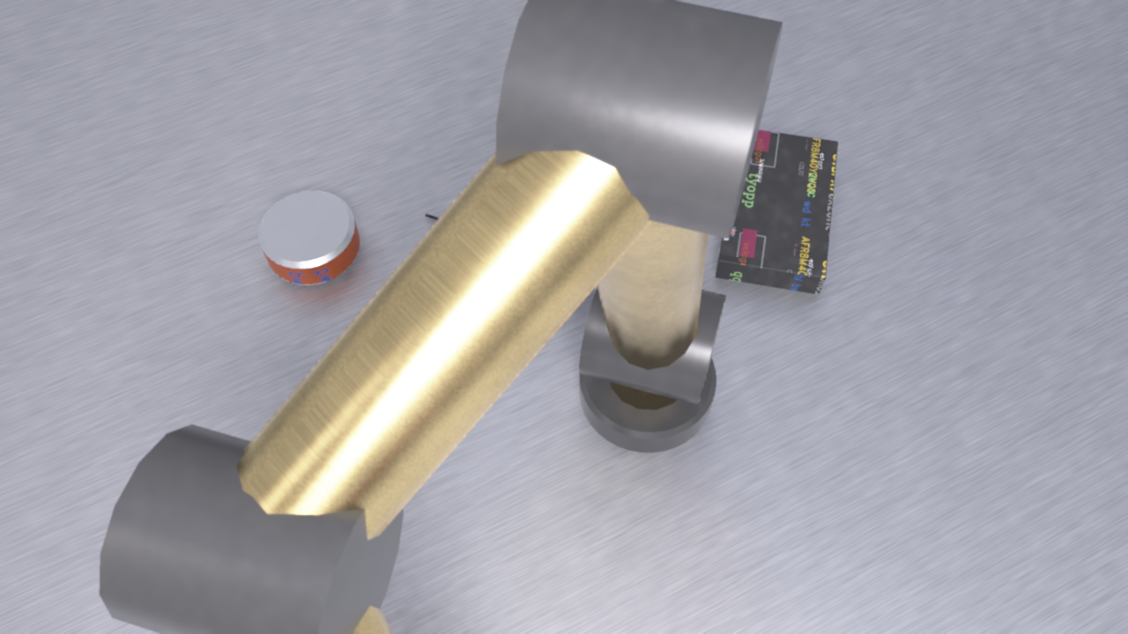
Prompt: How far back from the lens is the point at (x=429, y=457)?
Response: 40.6 cm

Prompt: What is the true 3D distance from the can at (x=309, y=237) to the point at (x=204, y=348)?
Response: 13.1 cm

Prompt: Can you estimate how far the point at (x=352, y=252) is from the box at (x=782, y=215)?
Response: 38.5 cm

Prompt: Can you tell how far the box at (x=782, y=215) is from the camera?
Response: 92.2 cm

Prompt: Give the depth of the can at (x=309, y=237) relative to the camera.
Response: 90.6 cm

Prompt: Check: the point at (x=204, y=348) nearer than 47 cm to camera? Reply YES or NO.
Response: NO

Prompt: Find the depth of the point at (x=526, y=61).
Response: 37.2 cm

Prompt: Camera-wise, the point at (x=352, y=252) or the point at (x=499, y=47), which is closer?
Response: the point at (x=352, y=252)

